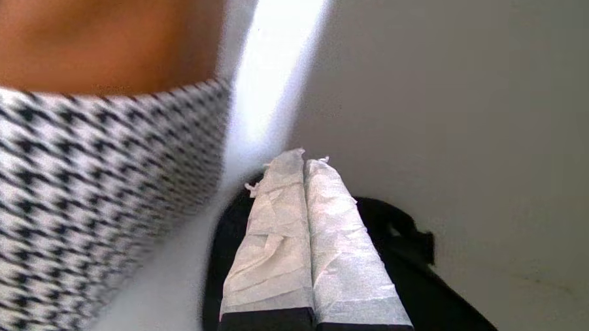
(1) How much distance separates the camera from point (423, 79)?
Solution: 60.4 cm.
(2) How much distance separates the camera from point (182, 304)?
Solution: 41.7 cm.
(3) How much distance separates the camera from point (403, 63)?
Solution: 59.4 cm.
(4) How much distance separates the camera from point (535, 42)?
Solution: 58.8 cm.
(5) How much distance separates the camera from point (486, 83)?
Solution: 60.7 cm.
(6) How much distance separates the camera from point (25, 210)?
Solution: 26.4 cm.
